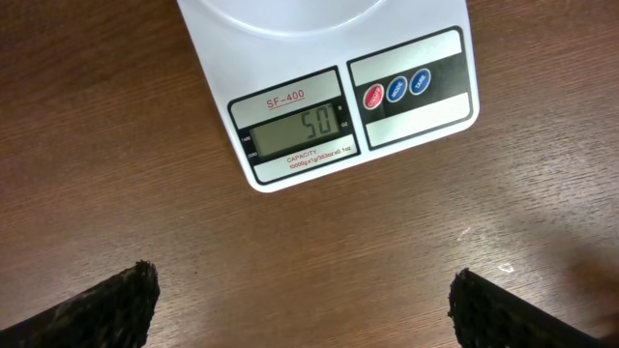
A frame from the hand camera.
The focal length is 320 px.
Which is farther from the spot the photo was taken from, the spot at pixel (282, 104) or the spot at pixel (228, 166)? spot at pixel (228, 166)
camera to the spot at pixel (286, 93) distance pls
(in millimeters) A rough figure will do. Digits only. 183
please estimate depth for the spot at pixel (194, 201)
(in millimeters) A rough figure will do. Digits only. 217
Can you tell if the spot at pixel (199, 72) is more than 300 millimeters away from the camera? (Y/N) N.
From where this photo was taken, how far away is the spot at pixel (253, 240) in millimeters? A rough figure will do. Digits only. 224
